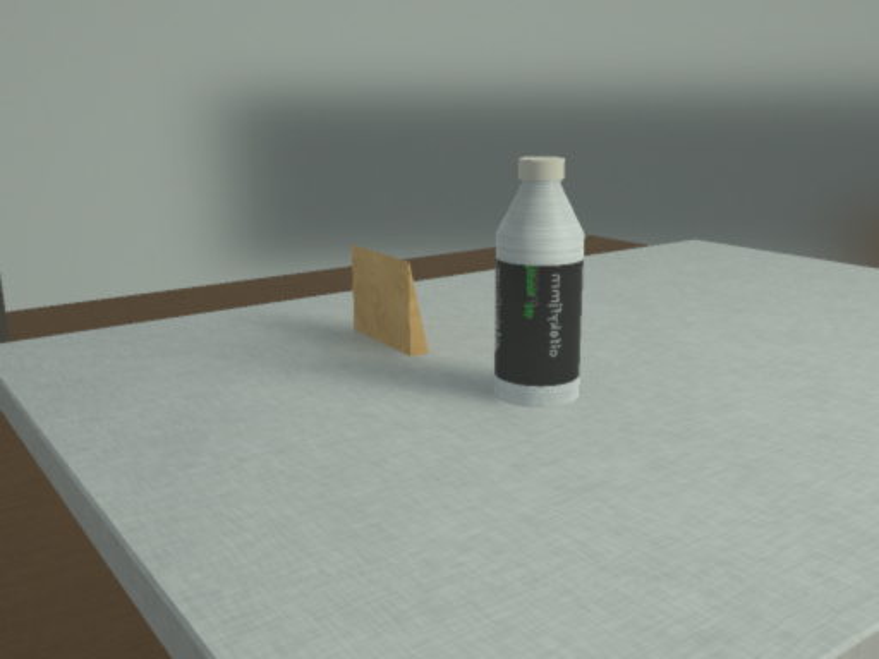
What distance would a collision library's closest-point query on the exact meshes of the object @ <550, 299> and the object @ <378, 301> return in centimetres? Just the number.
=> 9.8
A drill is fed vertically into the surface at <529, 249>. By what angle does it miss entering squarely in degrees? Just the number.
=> 90
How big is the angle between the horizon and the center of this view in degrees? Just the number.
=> 15
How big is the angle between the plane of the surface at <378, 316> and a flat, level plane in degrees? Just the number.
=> 90
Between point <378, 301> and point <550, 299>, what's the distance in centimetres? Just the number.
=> 21.1
